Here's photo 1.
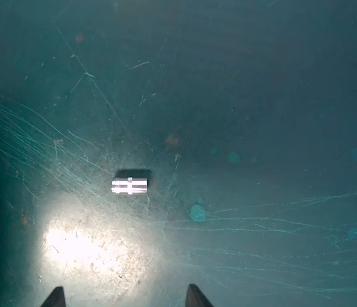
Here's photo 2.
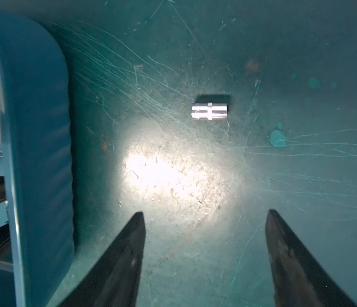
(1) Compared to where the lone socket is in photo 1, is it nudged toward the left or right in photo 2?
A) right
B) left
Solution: A)
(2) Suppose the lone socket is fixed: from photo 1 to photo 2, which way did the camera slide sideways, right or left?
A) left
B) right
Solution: A)
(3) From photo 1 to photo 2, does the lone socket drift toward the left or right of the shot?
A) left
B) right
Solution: B)
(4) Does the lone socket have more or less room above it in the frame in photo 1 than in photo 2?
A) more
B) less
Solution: A)
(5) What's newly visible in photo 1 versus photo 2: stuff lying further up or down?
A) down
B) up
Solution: B)
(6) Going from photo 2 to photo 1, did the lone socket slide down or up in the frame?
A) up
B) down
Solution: B)
